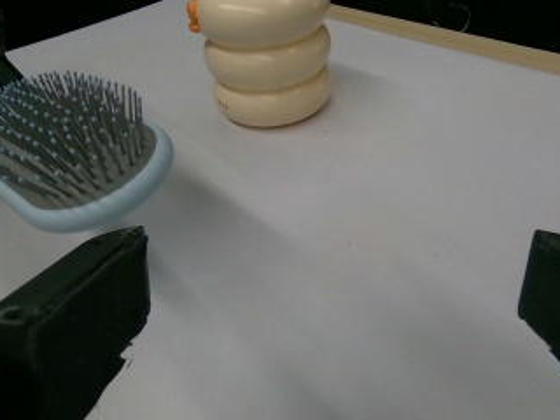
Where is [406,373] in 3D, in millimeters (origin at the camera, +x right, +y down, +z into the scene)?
(56, 73, 166)

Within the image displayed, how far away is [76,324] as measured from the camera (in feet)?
0.20

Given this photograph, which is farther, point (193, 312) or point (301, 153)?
point (301, 153)

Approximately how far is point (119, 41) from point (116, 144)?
407 mm

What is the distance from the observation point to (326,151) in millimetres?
287

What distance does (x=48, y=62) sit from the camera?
1.578 feet

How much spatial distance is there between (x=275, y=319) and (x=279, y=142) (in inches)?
6.07

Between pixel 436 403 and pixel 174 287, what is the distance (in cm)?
14.3

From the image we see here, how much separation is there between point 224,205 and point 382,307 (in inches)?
4.86

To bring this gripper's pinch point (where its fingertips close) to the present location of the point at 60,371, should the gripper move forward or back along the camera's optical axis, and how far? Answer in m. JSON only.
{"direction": "back", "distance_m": 0.052}

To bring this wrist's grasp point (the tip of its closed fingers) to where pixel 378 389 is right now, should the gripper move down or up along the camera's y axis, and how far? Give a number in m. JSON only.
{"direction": "down", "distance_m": 0.071}

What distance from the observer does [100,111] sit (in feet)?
0.60

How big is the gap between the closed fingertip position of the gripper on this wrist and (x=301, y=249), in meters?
0.11

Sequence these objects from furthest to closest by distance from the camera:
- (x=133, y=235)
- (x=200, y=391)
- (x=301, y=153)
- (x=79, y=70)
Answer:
(x=79, y=70)
(x=301, y=153)
(x=200, y=391)
(x=133, y=235)

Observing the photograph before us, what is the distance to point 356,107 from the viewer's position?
0.33 metres

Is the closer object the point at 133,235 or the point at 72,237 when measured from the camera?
the point at 133,235

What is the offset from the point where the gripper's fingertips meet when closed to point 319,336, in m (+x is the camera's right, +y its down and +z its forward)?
(0.006, 0.055, 0.072)

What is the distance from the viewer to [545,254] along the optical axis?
78mm

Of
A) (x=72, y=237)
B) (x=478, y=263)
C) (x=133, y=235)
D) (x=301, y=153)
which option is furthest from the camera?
(x=301, y=153)

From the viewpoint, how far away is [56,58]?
48.7 centimetres

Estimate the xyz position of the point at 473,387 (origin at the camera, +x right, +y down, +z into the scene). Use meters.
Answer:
(0.083, 0.076, 0.158)

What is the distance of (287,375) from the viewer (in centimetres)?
17.3

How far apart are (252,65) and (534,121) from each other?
0.22 m

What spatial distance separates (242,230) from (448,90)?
22.8 cm

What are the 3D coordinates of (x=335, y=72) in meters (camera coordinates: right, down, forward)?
(0.055, -0.137, 0.377)

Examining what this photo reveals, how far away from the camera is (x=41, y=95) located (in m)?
0.19

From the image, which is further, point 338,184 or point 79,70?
point 79,70
